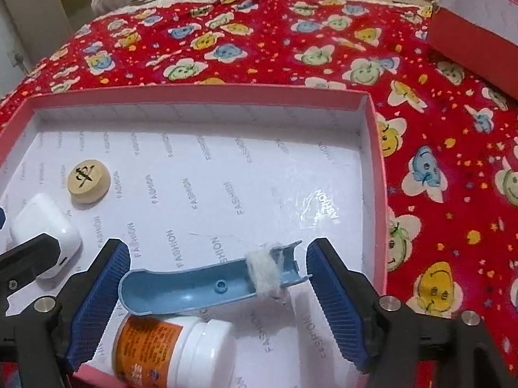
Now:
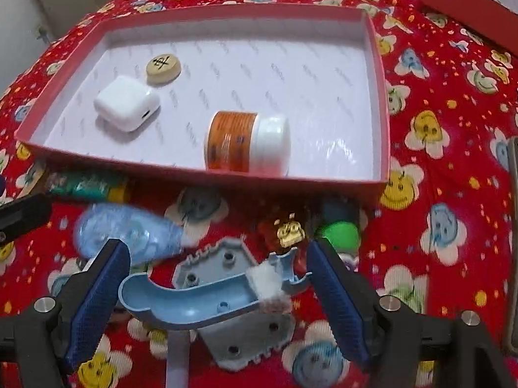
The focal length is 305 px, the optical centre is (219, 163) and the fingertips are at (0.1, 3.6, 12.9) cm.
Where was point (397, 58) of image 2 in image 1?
[407, 163]
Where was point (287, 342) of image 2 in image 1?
out of view
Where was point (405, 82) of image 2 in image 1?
[415, 209]
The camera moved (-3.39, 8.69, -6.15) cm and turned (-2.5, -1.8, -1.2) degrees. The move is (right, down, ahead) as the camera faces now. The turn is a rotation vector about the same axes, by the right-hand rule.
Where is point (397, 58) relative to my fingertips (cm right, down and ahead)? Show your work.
In image 1: (407, 163)
Lens distortion: too large to triangulate
Depth ≈ 22.1 cm
Right of the camera ≈ 15.6 cm
Down from the camera ≈ -9.2 cm
Offset = (right, down, depth) - fingertips = (15.6, -9.2, 22.1) - (0.1, 3.6, 12.9) = (15.5, -12.8, 9.2) cm
Between the fingers? no
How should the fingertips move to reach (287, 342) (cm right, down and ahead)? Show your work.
In image 1: out of view, so can't triangulate
Depth ≈ 13.2 cm
Right of the camera ≈ 3.5 cm
Down from the camera ≈ 9.1 cm
Offset = (right, down, depth) - fingertips = (3.5, 9.1, 13.2) - (0.1, 3.6, 12.9) = (3.4, 5.5, 0.3) cm
Between the fingers? no
